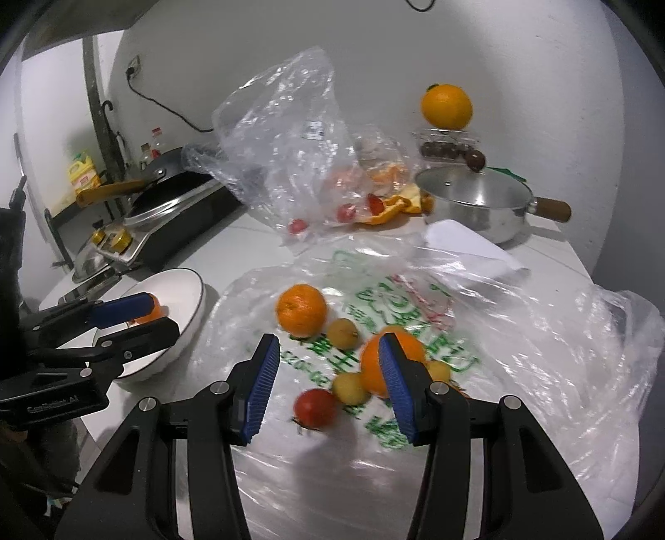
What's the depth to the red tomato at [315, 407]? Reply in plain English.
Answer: Looking through the camera, the red tomato at [315, 407] is about 5.7 in away.
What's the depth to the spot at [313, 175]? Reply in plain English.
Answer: Looking through the camera, the spot at [313, 175] is about 13.1 in away.
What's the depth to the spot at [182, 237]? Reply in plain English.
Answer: Looking through the camera, the spot at [182, 237] is about 15.9 in away.
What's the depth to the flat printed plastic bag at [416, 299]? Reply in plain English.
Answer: Looking through the camera, the flat printed plastic bag at [416, 299] is about 8.0 in away.
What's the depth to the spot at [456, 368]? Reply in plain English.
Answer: Looking through the camera, the spot at [456, 368] is about 6.5 in away.
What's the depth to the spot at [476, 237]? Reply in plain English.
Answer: Looking through the camera, the spot at [476, 237] is about 7.0 in away.
